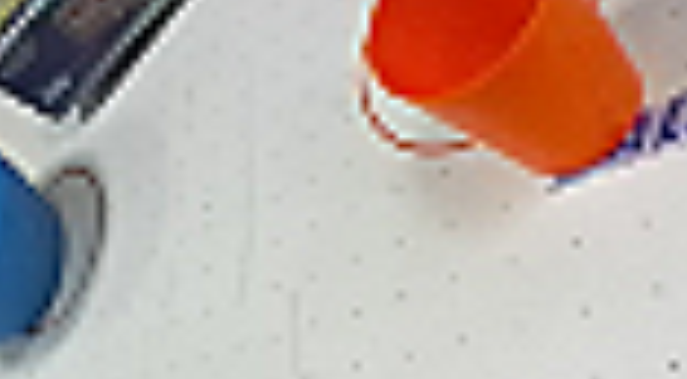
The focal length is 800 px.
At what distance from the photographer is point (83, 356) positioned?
481 millimetres

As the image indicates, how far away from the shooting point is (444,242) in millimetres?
322

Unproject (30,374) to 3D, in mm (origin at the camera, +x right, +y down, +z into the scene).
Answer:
(-205, 121, 513)

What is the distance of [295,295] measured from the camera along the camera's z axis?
373mm

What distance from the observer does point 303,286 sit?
1.214 feet

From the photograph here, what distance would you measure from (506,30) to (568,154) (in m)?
0.055

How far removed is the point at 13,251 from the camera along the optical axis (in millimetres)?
490

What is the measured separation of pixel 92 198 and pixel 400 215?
0.279m

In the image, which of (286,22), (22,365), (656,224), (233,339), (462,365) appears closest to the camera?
(656,224)

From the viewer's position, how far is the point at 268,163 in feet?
1.397

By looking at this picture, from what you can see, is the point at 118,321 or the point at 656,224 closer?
the point at 656,224

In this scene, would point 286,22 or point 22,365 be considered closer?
point 286,22

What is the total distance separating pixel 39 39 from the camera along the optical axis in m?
0.535

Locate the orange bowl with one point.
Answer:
(497, 30)

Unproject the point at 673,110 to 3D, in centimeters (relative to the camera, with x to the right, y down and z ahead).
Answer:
(11.2, -2.7, 27.6)

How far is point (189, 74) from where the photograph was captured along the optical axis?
51.6cm

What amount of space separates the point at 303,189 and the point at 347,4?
0.338 feet

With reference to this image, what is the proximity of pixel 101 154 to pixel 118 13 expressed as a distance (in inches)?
3.77
